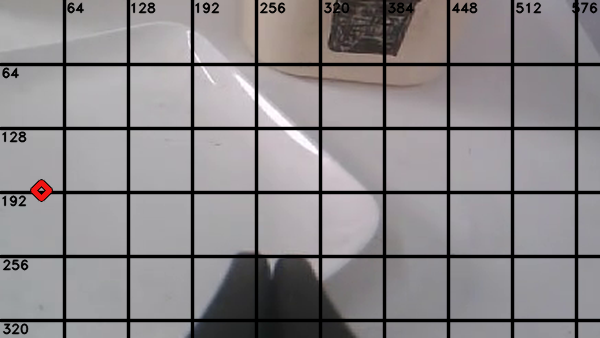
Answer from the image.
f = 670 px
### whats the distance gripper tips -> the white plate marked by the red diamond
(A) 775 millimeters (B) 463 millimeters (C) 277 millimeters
C

